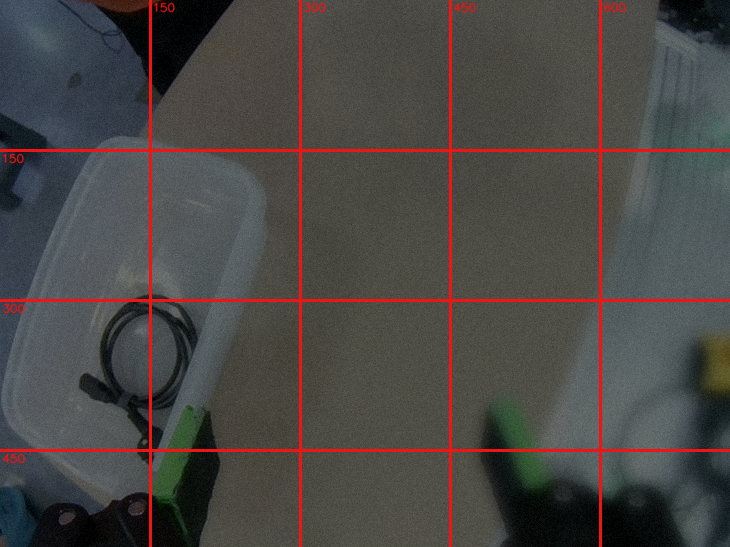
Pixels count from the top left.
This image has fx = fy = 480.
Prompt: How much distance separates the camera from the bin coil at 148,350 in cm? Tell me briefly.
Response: That's 50.1 cm.

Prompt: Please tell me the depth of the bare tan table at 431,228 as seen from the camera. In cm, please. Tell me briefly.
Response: 52.8 cm, roughly.

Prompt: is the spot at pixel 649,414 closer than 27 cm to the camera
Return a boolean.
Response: false

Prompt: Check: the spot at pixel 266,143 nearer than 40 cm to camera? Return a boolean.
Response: false

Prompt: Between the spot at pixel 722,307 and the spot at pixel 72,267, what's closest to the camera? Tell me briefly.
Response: The spot at pixel 72,267 sits closer.

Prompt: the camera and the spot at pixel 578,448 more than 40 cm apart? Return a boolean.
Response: true

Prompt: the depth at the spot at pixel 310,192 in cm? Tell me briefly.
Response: About 54.5 cm.

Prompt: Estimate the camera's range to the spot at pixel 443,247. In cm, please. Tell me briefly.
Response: Somewhere near 52.2 cm.

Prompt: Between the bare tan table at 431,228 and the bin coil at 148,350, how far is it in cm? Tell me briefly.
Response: Estimated: 34.4 cm.

